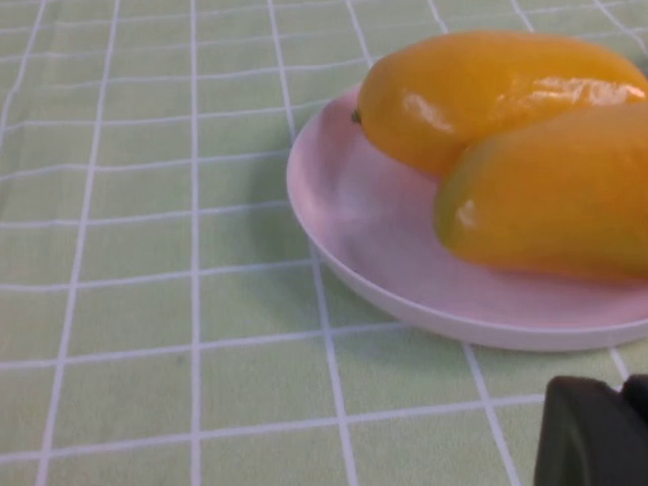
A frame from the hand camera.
Query: Of the surface at (117,400) and the pink plate at (372,223), which sits deeper in the scene?
A. the surface at (117,400) B. the pink plate at (372,223)
Result: B
Query: Is it the surface at (120,241) or the surface at (283,44) that's farther from the camera?
A. the surface at (283,44) B. the surface at (120,241)
Result: A
Query: How far do you reckon the pink plate at (372,223) is from the surface at (82,225)?
A. 6.6 cm B. 24.1 cm C. 12.6 cm D. 3.4 cm
Result: C
Query: Where along the depth axis is the surface at (604,114), counting from the camera?
A. 29.6 cm B. 17.0 cm
Result: A
Query: Depth estimate for the surface at (82,225), please.
A. 22.8 cm B. 34.9 cm C. 81.9 cm D. 53.5 cm
Result: B
Query: Verify: the surface at (644,298) has smaller depth from the camera than the surface at (179,86).
A. Yes B. No
Result: A
